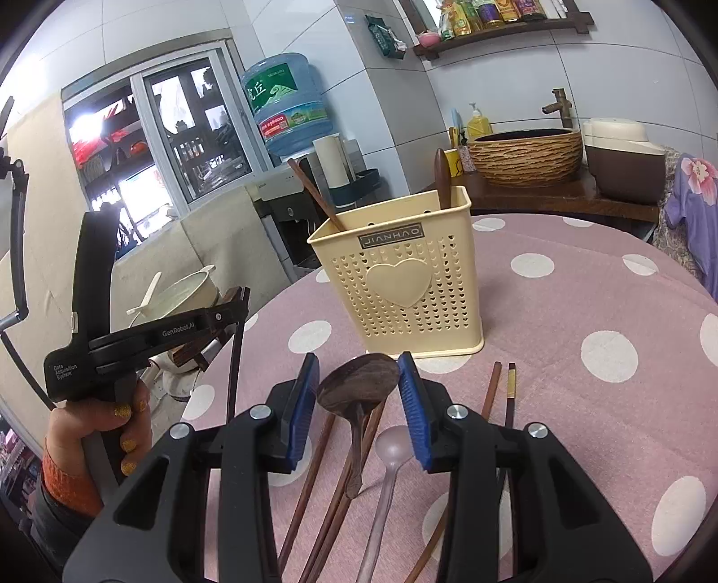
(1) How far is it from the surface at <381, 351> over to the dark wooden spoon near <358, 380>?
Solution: Approximately 191 mm.
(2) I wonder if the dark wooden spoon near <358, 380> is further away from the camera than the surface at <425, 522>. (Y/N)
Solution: N.
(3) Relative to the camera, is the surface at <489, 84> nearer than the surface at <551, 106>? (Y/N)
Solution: N.
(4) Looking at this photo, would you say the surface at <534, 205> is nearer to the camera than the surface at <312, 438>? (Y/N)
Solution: N.
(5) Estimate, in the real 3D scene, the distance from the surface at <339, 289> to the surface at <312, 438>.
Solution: Approximately 149 mm.
